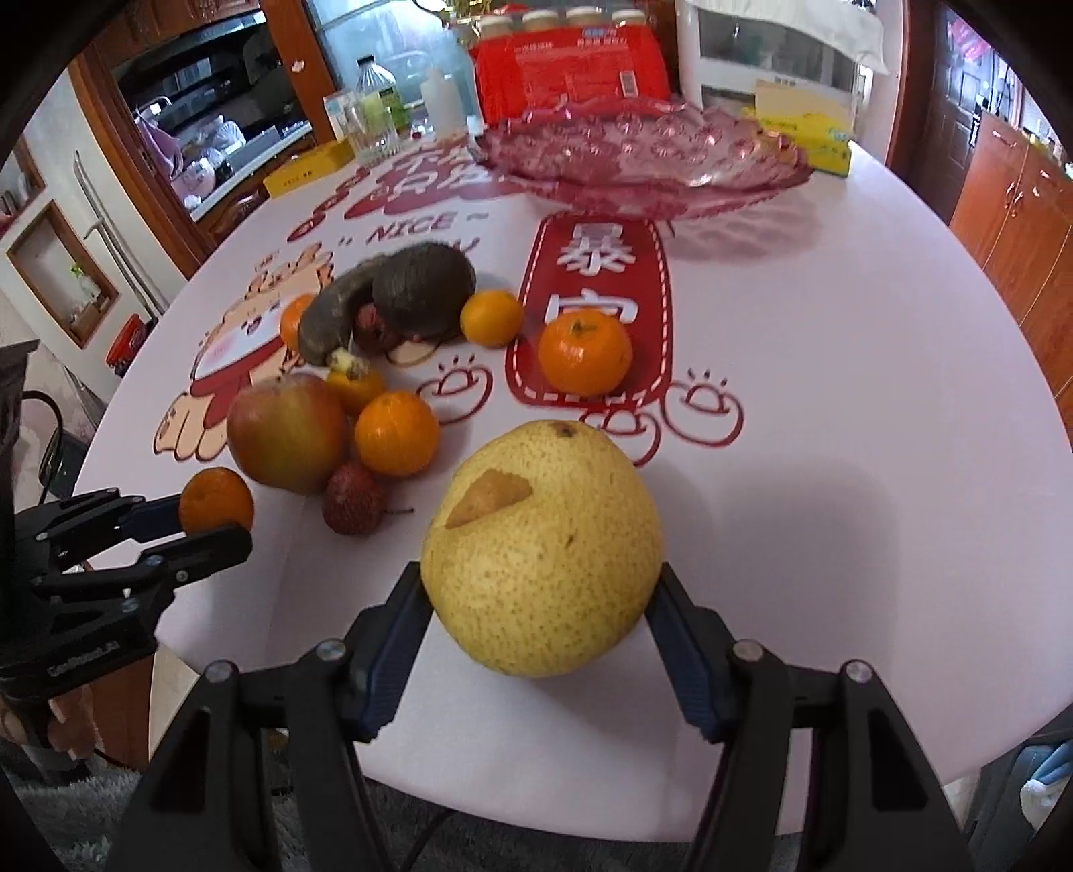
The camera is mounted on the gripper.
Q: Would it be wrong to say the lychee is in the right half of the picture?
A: yes
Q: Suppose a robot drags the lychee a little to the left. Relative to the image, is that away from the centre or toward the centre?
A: away from the centre
